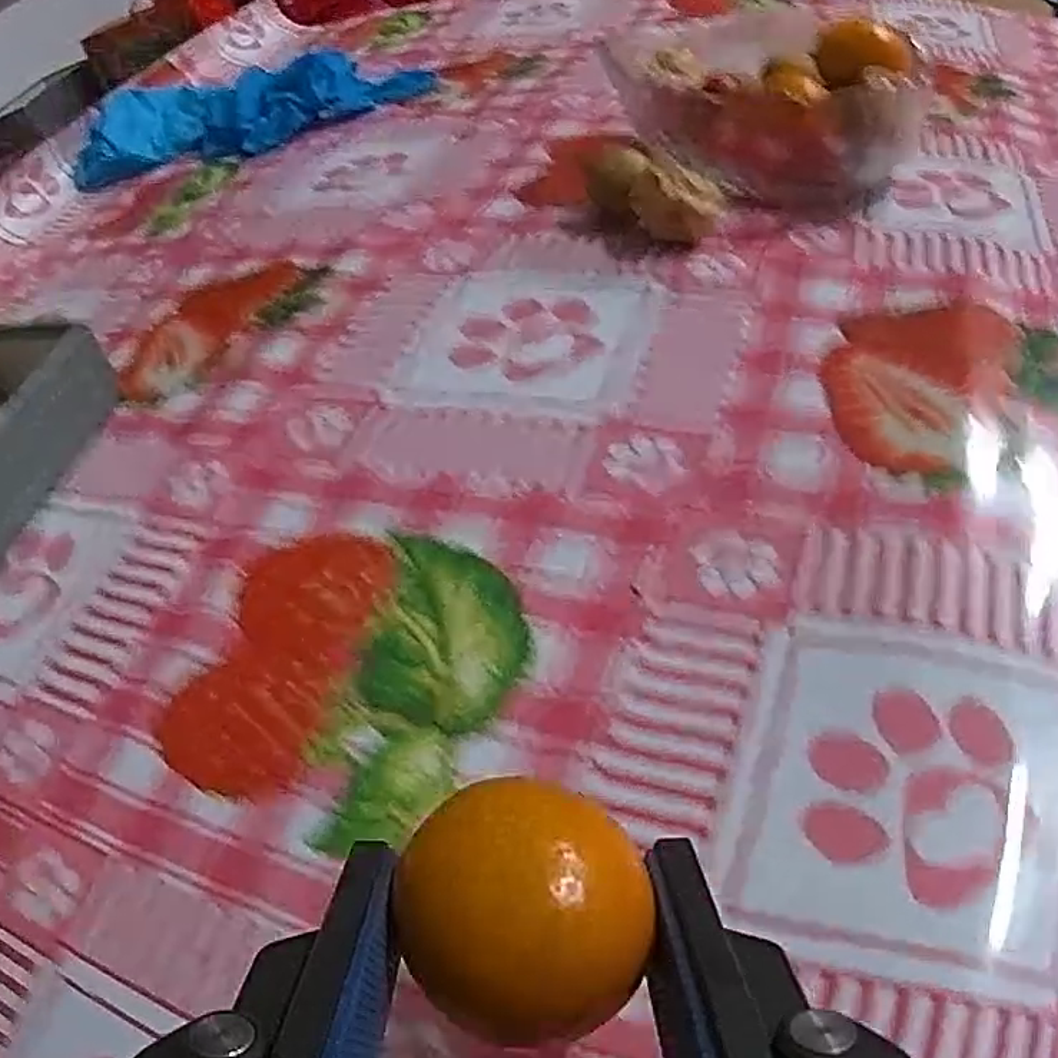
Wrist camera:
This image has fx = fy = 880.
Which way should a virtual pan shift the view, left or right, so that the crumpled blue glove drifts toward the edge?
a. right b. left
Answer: a
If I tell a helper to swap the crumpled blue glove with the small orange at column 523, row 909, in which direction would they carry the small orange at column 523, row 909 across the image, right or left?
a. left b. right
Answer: a
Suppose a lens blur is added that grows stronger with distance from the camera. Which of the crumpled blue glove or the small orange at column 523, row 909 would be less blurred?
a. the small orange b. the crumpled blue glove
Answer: a
